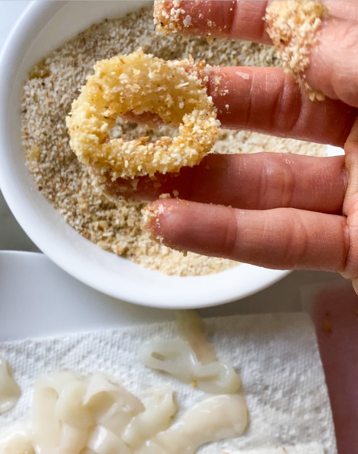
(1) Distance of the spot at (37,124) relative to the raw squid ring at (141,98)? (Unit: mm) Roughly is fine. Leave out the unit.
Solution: 52
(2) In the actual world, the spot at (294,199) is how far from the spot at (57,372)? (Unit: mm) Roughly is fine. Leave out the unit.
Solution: 108
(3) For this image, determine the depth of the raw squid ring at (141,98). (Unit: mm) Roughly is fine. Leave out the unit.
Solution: 193
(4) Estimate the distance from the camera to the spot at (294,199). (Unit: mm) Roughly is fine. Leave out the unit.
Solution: 206
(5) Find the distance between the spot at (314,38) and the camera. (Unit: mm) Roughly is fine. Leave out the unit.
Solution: 181
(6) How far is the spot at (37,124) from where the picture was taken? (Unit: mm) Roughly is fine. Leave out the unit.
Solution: 229
